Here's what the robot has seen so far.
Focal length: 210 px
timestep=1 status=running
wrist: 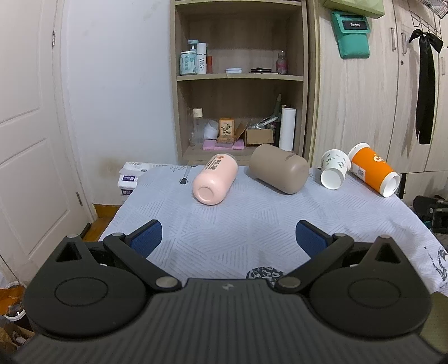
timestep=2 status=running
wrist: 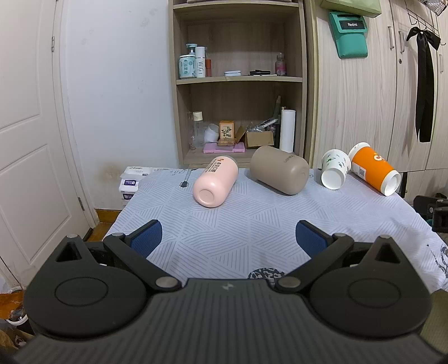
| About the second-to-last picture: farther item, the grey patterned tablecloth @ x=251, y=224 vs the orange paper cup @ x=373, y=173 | orange paper cup |
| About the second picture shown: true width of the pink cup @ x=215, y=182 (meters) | 0.060 |
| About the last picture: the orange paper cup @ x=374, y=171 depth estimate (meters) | 0.376 |
